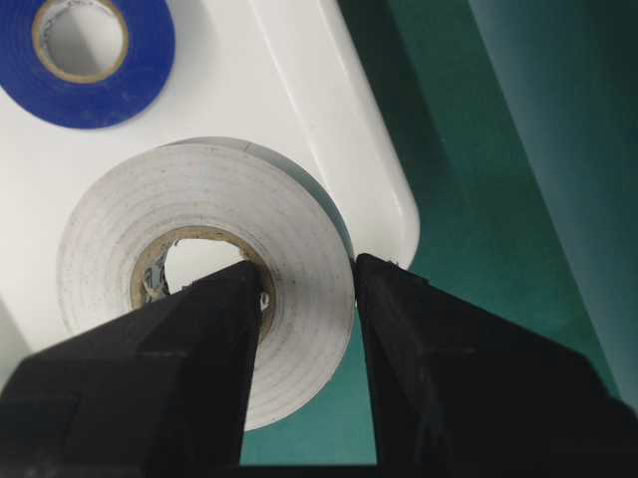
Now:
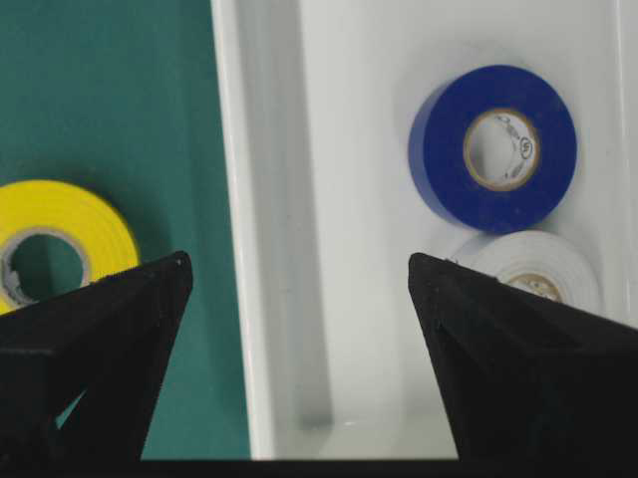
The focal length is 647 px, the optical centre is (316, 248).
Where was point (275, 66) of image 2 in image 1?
out of view
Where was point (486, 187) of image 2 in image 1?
[81, 82]
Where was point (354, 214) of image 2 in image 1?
out of view
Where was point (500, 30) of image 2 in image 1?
out of view
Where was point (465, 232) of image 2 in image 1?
[101, 133]
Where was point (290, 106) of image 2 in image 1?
out of view
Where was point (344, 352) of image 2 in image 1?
[21, 294]
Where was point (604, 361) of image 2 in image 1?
on the gripper
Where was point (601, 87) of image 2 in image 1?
out of view
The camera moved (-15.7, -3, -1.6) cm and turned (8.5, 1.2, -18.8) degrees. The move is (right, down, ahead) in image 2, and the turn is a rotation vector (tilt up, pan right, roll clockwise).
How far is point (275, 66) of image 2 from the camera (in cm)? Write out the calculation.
Same point in image 1: out of view, so can't triangulate
Estimated depth ~ 28.2 cm
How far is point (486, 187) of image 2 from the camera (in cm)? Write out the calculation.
Same point in image 1: (81, 82)
Lens distortion: small
With the camera's turn undone = (81, 82) rotated by (-8.5, -1.2, 18.8) degrees = (123, 112)
Disparity in x = 123 - 486 = -363 px
Pixels from centre = 123 - 316 = -193 px
Depth = (focal length * move right - pixels from centre * move ahead) / disparity = (647 * (-15.7) - (-193) * (-1.6)) / (-363) = (-10157.9 - 308.8) / (-363) = -10466.7 / (-363) = 28.8 cm
